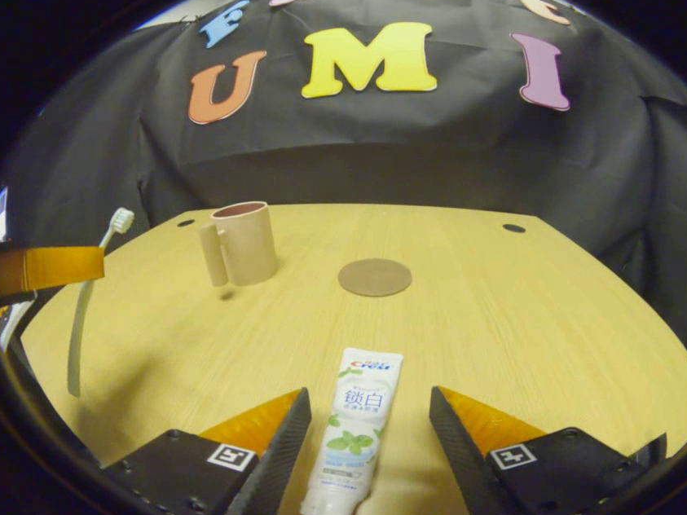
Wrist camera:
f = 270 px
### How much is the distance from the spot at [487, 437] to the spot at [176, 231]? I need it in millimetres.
773 mm

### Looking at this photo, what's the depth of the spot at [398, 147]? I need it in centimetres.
57.0 cm

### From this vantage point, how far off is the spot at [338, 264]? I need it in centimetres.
36.4 cm

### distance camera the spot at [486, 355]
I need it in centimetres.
18.4 cm

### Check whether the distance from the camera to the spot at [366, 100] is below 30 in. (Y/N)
Y

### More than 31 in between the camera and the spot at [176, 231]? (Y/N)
N

